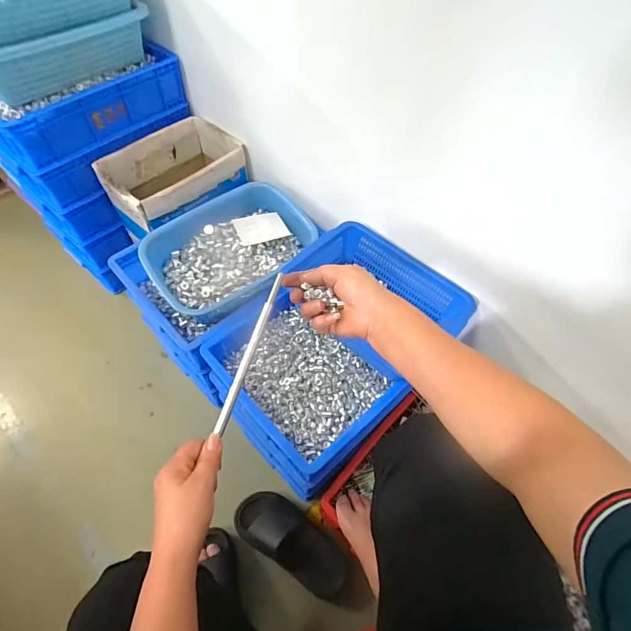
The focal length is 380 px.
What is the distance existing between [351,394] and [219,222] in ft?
1.628

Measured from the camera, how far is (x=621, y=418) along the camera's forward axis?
0.662m

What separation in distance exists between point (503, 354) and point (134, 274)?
805 millimetres

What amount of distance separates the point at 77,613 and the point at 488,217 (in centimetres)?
79.4

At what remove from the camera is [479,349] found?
79.7 centimetres

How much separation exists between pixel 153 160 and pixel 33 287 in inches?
25.05

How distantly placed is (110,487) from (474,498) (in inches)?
31.36

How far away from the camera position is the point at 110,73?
2.804ft

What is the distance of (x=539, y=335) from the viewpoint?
677 mm

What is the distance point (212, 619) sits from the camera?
439 millimetres

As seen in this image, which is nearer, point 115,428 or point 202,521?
point 202,521

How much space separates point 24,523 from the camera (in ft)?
2.588

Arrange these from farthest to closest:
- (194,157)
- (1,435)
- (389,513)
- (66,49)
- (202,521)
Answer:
(194,157), (1,435), (66,49), (389,513), (202,521)

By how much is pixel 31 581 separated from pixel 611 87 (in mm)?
1241

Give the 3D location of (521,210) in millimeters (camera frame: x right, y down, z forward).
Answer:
(350, -178, 648)

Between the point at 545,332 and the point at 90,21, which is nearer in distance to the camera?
the point at 545,332

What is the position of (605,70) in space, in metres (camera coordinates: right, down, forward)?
(0.374, -0.317, 0.492)

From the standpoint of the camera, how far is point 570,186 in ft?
1.869

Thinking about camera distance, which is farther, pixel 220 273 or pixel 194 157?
pixel 194 157

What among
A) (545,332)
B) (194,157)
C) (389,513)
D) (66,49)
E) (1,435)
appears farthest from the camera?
(194,157)

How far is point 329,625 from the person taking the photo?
70.6 cm

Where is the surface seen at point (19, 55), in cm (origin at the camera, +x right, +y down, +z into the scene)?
(-56.3, -49.5, 72.5)

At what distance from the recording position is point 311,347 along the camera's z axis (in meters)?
0.755
